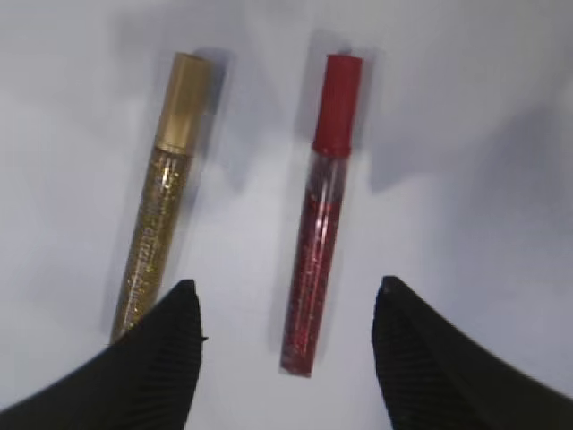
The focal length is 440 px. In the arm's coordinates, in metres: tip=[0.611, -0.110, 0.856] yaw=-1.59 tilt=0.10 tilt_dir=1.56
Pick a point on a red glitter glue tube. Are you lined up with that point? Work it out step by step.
Red glitter glue tube: pixel (317, 220)
Going straight down, the gripper lands at: (295, 207)
Error right in the image ≈ 0.009 m
Error up in the image ≈ 0.000 m
Image right, in the arm's axes = (cos(yaw), sin(yaw)) = (cos(-1.59), sin(-1.59)) = (-0.019, -1.000)
Image up, in the arm's axes = (-sin(yaw), cos(yaw)) = (1.000, -0.019)
Move = error right × image right + error up × image up = 0.009 × (-0.019, -1.000) + 0.000 × (1.000, -0.019) = (0.000, -0.009) m
Target = tip + move = (0.611, -0.110) + (0.000, -0.009) = (0.611, -0.119) m
Length of the move = √(0.000² + (-0.009)²) = 0.009 m
Lined up (within 0.02 m)? 0.009 < 0.02, so yes
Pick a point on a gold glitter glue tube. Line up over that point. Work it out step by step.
Gold glitter glue tube: pixel (161, 202)
Going straight down, the gripper lands at: (295, 207)
Error right in the image ≈ -0.048 m
Error up in the image ≈ 0.005 m
Image right, in the arm's axes = (cos(yaw), sin(yaw)) = (cos(-1.59), sin(-1.59)) = (-0.019, -1.000)
Image up, in the arm's axes = (-sin(yaw), cos(yaw)) = (1.000, -0.019)
Move = error right × image right + error up × image up = -0.048 × (-0.019, -1.000) + 0.005 × (1.000, -0.019) = (0.006, 0.048) m
Target = tip + move = (0.611, -0.110) + (0.006, 0.048) = (0.617, -0.062) m
Length of the move = √(0.006² + 0.048²) = 0.048 m
Lined up before moving (within 0.02 m)? 0.048 ≥ 0.02, so no
